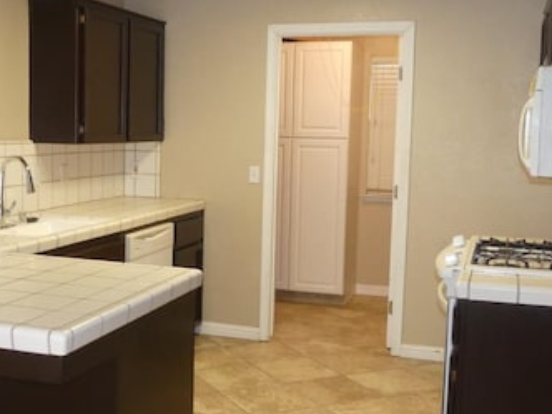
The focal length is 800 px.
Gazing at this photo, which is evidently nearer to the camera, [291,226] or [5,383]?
[5,383]

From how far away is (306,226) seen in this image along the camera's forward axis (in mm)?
6444

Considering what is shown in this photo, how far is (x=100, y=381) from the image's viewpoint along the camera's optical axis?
2209mm

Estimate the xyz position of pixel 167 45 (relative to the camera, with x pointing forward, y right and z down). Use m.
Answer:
(5.31, -0.73, -1.08)

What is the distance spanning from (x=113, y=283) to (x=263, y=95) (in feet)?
9.67

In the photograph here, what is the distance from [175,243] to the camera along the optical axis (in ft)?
16.0

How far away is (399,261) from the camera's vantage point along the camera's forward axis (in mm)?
5010

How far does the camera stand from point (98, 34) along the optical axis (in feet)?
14.4

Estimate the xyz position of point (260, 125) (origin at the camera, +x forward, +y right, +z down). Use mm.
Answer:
(5209, -106, -530)

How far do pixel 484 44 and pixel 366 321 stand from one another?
7.35 feet

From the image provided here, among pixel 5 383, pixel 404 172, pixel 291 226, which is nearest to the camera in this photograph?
pixel 5 383

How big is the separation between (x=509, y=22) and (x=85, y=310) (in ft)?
11.4

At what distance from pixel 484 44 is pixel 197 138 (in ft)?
6.20

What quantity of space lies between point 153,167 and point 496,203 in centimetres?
222

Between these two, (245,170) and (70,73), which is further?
(245,170)

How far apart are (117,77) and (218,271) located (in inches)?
59.9

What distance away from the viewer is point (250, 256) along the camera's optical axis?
532cm

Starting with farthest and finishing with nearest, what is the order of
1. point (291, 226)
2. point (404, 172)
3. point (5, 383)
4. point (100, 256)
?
point (291, 226)
point (404, 172)
point (100, 256)
point (5, 383)

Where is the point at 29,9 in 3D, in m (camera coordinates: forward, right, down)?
(4.19, -1.32, -1.06)

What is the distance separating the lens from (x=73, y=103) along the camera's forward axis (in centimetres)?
420

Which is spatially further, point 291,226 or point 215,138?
point 291,226

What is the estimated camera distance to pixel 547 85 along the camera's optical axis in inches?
112

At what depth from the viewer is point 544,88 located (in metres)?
2.85
